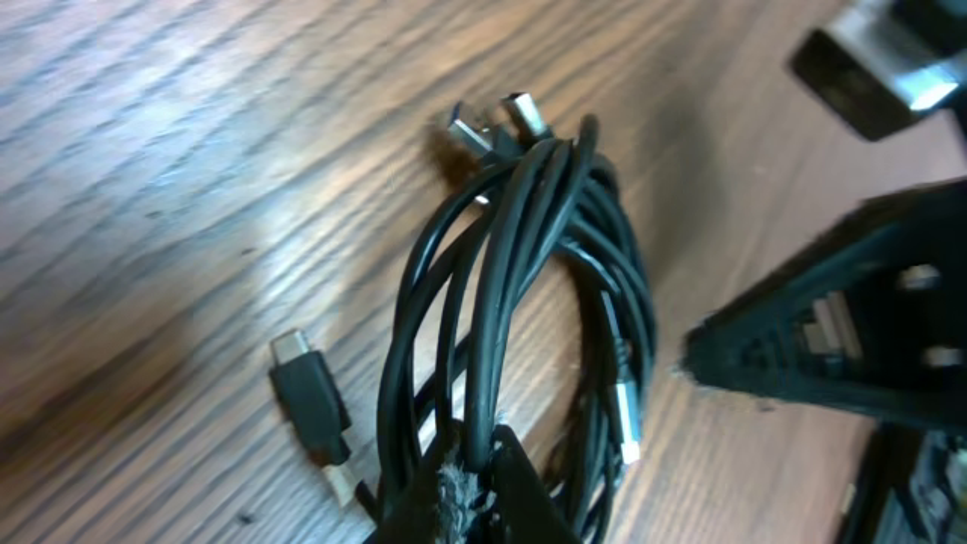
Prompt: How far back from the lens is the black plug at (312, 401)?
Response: 0.123 m

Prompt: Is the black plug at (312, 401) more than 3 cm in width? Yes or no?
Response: No

